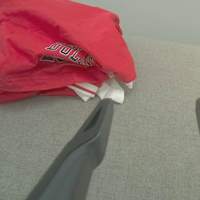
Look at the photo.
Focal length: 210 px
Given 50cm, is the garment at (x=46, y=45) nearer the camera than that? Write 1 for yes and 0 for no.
1

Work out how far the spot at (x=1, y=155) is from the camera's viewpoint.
Its depth is about 25.0cm.

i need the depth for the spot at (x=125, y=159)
23.1cm.

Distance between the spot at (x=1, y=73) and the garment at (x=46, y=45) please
It comes to 5.6cm.

